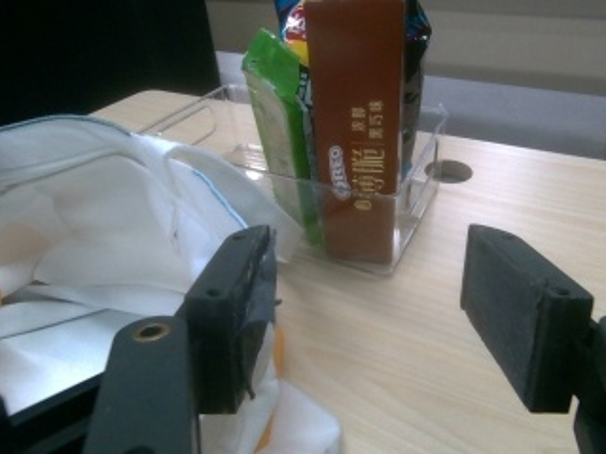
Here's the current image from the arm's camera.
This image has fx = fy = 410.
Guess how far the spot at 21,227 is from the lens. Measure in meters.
roughly 0.332 m
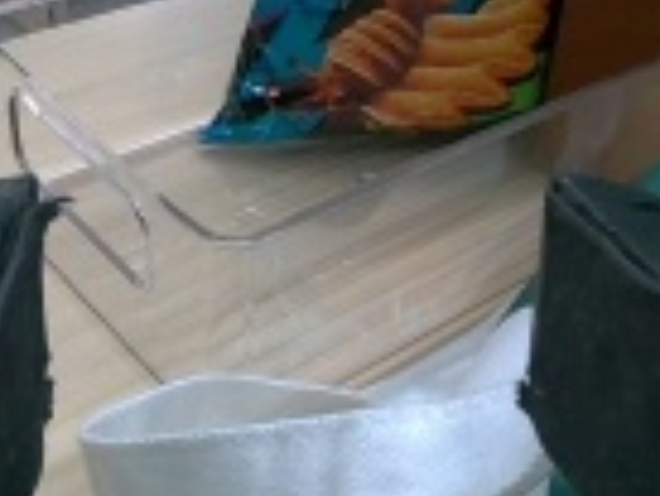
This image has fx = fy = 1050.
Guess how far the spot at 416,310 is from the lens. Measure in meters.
roughly 0.358 m
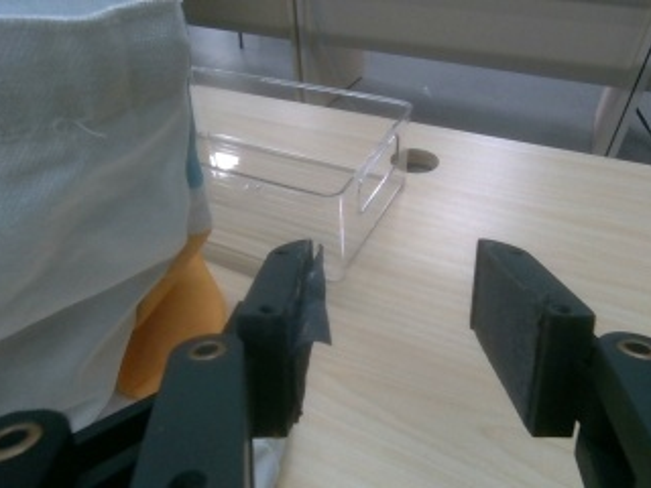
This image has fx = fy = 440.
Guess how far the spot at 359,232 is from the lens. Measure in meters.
roughly 0.347 m
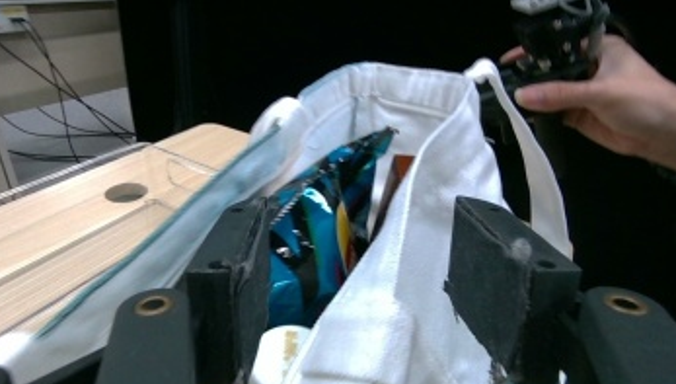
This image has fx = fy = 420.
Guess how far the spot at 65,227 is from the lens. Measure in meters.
roughly 0.452 m
